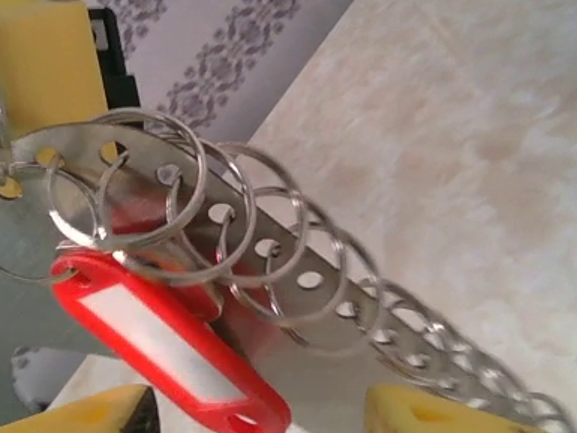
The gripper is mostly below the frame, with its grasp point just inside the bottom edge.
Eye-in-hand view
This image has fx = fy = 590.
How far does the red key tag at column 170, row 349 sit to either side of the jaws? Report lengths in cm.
1.4 cm to the left
